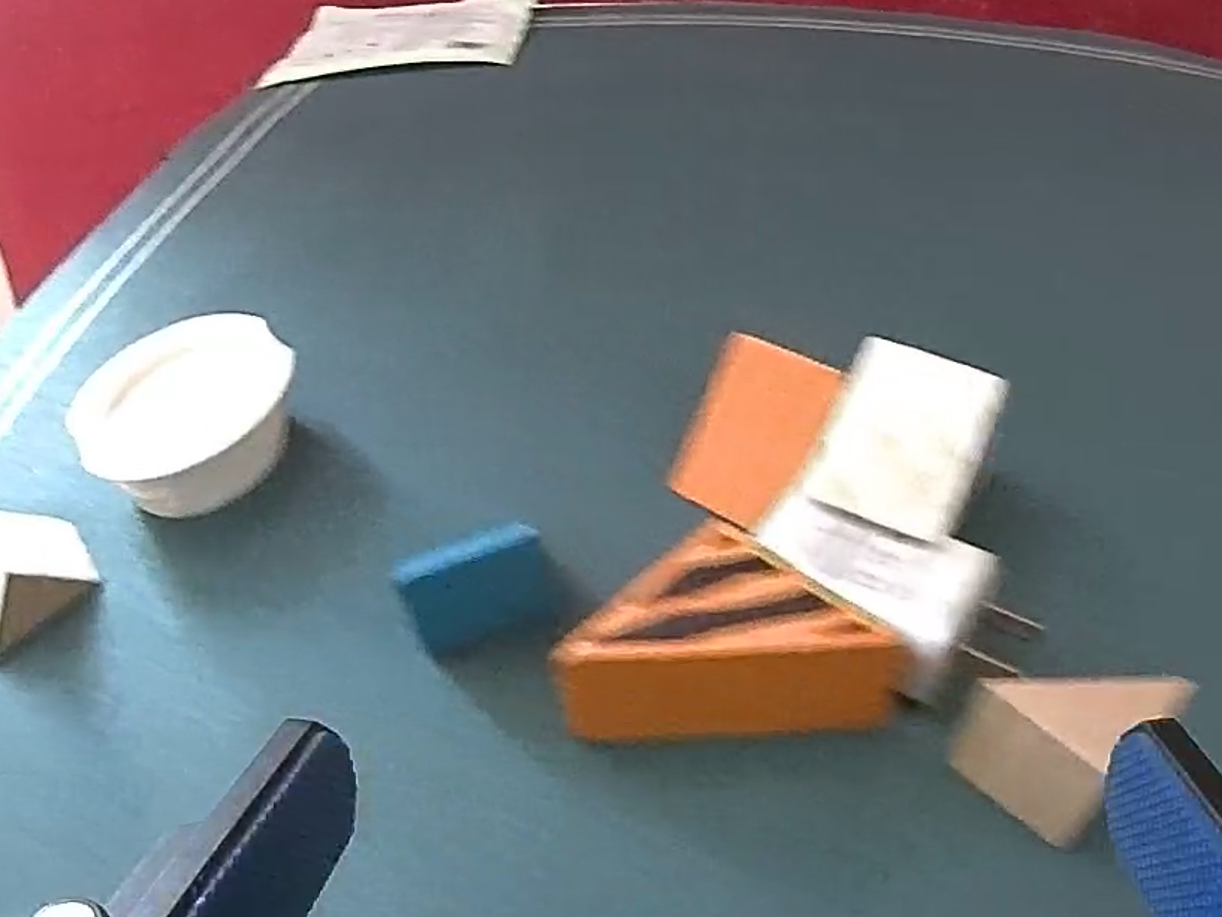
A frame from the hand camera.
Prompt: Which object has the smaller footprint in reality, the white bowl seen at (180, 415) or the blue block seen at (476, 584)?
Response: the blue block

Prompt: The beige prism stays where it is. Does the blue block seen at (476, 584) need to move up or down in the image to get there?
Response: down

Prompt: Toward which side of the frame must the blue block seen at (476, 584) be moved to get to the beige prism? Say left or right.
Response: right

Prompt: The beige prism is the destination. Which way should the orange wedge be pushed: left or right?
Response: right

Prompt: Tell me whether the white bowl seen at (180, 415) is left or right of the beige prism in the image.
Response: left

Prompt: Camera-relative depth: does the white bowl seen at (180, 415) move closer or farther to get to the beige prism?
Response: closer

